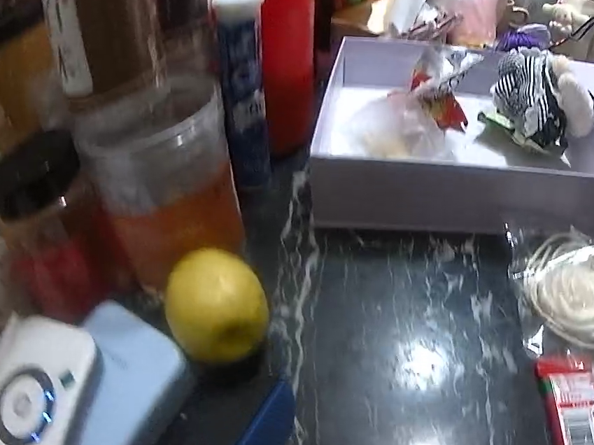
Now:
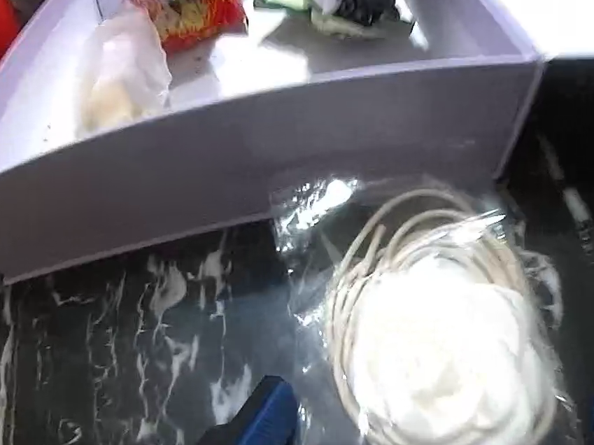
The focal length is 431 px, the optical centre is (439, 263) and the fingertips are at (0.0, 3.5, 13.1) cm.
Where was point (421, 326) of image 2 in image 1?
[574, 282]
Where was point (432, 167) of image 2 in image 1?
[578, 225]
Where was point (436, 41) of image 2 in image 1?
[577, 161]
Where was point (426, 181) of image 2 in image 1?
[572, 230]
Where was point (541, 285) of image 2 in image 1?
out of view
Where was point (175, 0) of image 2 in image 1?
[430, 98]
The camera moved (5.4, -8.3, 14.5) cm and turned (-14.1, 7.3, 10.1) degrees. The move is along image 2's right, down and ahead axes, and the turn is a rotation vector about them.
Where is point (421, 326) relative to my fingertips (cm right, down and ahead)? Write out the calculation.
In image 1: (574, 282)
Lens distortion: small
Corrected for the turn = (574, 282) rotated by (14.1, -7.3, -10.1) degrees = (510, 157)
Disparity in y = 157 − 326 = -169 px
Pixels from centre = 157 − 263 = -106 px
Depth = (focal length × move down − pixels from centre × move ahead) ÷ disparity = (431 × (-8.3) − (-106) × 14.5) ÷ (-169) = (-3577.3 − (-1537)) ÷ (-169) = -2040.3 ÷ (-169) = 12.1 cm
Right of the camera = (x − centre x) × depth ÷ focal length = (421 − 439) × 12.1 ÷ 431 = -0.5 cm
Down from the camera = (y − centre y) × depth ÷ focal length = (326 − 263) × 12.1 ÷ 431 = 1.8 cm
Offset = (right, down, depth) − fingertips = (-0.5, 1.8, 12.1) − (0.0, 3.5, 13.1) = (-0.5, -1.7, -1.0) cm
Would closing now pinch that exact spot? no
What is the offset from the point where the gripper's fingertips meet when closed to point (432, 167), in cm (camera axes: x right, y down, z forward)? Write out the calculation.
In image 1: (578, 225)
Lens distortion: too large to triangulate
Depth by eye ≈ 15.3 cm
Right of the camera = (x − centre x) × depth ÷ focal length = (432 − 439) × 15.3 ÷ 431 = -0.2 cm
Down from the camera = (y − centre y) × depth ÷ focal length = (167 − 263) × 15.3 ÷ 431 = -3.4 cm
Offset = (right, down, depth) − fingertips = (-0.2, -3.4, 15.3) − (0.0, 3.5, 13.1) = (-0.2, -6.9, 2.2) cm
Would closing now pinch that exact spot? no
